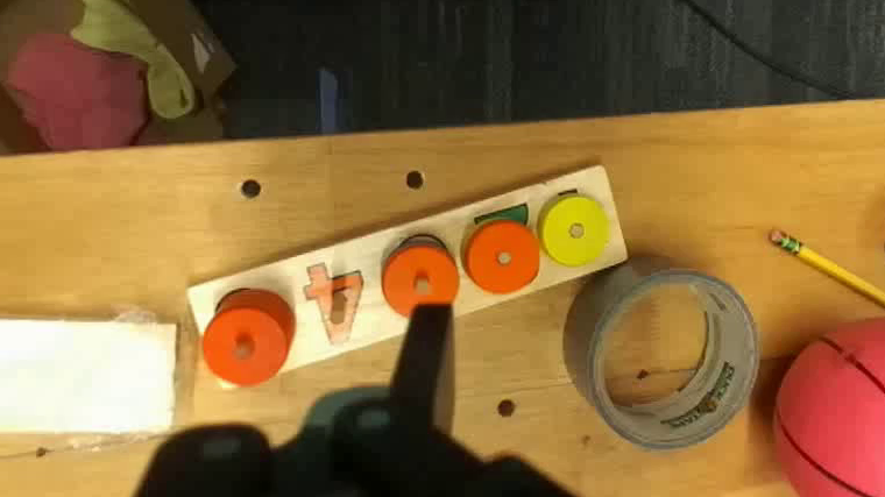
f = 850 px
(1) width of the gray tape roll seen at <667, 424>?
Solution: 3.9 inches.
(2) How far into the scene is the gray tape roll seen at <667, 424>, counting from the camera?
Solution: 17.4 inches.
